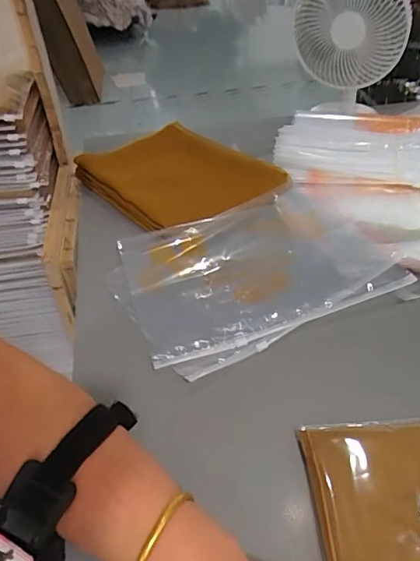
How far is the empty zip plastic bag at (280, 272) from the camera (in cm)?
56.4
